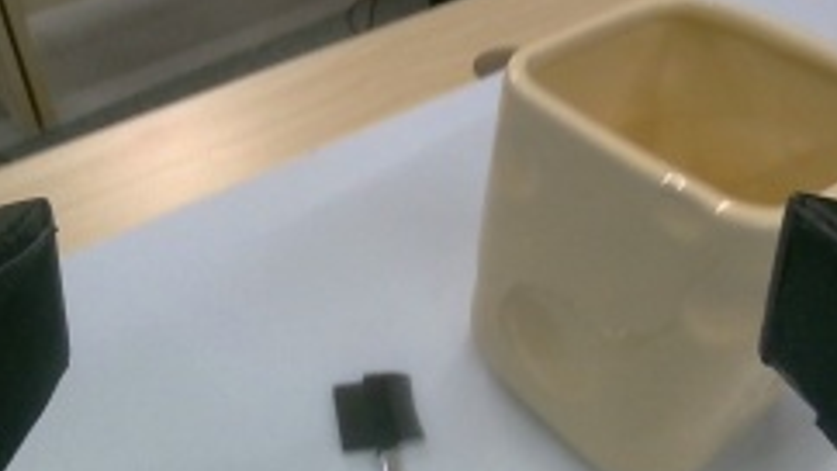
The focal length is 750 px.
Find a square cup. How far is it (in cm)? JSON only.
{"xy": [686, 258], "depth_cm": 15.4}
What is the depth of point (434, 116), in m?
0.354
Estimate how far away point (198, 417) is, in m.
0.232
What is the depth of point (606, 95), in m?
0.220
